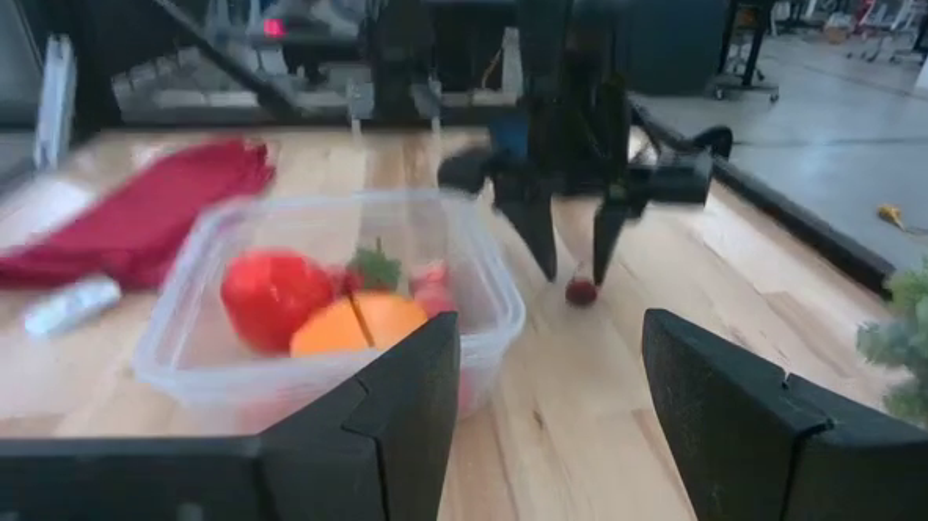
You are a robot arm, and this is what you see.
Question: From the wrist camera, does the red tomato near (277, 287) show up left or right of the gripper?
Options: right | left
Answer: left

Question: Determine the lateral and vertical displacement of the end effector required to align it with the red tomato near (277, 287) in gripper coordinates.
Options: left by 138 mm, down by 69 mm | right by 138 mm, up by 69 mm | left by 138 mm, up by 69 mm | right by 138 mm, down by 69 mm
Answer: left by 138 mm, down by 69 mm

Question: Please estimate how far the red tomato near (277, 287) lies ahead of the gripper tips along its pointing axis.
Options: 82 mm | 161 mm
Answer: 161 mm

